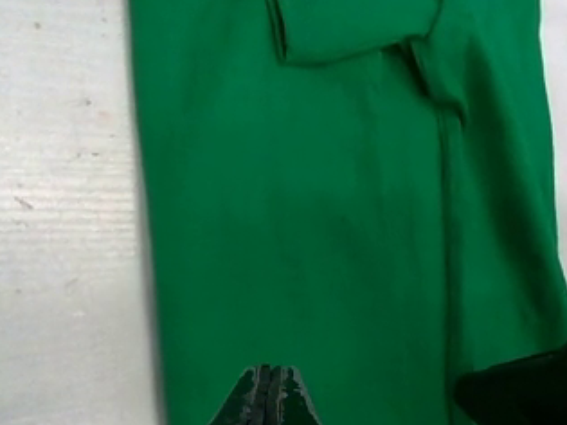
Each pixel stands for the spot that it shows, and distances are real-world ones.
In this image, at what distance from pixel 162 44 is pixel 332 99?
74 mm

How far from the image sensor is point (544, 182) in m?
0.368

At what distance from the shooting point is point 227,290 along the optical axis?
0.847ft

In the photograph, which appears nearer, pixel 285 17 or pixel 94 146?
pixel 94 146

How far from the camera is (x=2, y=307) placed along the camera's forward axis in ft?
0.713

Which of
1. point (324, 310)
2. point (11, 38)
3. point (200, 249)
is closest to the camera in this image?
point (11, 38)

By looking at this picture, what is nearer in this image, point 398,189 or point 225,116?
point 225,116

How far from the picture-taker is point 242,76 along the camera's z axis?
0.884 ft

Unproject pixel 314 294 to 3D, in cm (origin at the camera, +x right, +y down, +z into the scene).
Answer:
(1.2, 3.3, 28.0)

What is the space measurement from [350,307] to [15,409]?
0.135 m

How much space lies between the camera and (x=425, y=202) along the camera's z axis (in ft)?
1.045

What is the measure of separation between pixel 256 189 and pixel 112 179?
0.180 feet

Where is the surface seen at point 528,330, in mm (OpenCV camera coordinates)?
(126, 61, 353)

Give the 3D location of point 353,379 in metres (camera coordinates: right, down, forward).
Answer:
(0.029, 0.070, 0.289)

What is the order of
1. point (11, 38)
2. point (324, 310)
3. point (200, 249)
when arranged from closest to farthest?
1. point (11, 38)
2. point (200, 249)
3. point (324, 310)

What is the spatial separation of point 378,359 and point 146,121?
0.138 meters

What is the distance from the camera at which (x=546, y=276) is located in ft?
1.151

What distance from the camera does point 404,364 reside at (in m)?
0.306

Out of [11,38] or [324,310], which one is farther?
[324,310]

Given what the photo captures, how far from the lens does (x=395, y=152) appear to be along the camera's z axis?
0.309 m

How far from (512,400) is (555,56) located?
8.35 inches

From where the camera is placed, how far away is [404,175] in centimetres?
31.2

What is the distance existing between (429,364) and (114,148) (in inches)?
6.69
